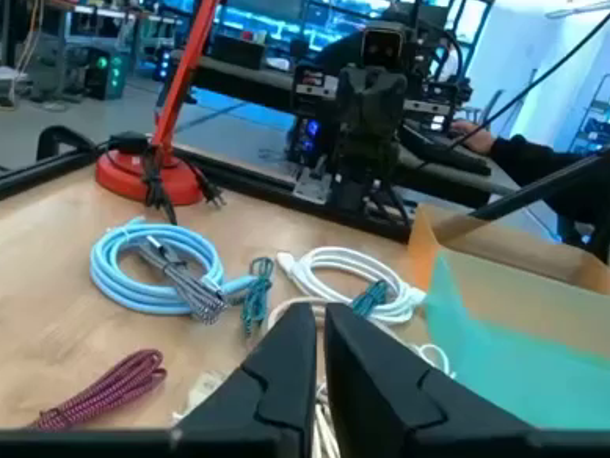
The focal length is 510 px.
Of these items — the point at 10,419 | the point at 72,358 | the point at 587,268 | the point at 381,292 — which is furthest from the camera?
the point at 587,268

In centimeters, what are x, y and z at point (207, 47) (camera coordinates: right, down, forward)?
(-21.0, -39.0, 108.0)

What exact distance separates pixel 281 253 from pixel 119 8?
508.0 cm

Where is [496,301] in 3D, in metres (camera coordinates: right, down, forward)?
(0.208, 0.080, 0.571)

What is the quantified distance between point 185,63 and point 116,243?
1.001 ft

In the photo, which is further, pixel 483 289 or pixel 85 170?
pixel 85 170

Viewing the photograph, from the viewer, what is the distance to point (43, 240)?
18.16 inches

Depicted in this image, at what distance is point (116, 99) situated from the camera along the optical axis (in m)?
4.995

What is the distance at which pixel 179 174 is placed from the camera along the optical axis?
0.658 meters

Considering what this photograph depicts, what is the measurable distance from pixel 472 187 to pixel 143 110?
4.438 meters

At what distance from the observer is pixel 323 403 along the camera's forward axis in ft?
1.077

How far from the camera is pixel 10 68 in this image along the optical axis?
4.161 metres

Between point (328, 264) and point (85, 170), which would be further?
point (85, 170)

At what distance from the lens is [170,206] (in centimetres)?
58.2

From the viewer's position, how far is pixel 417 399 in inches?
2.61

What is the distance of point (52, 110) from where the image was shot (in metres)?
4.074

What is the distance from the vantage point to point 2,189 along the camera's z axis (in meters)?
0.514

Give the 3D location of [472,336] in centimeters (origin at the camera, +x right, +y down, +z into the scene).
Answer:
(13.0, 8.4, 40.4)

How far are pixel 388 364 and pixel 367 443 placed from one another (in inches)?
0.47

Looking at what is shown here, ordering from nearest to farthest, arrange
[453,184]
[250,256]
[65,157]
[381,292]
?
[381,292], [250,256], [65,157], [453,184]

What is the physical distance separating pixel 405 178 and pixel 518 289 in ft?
1.661

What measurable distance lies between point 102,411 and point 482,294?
0.419 meters

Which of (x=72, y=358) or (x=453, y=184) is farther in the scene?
(x=453, y=184)
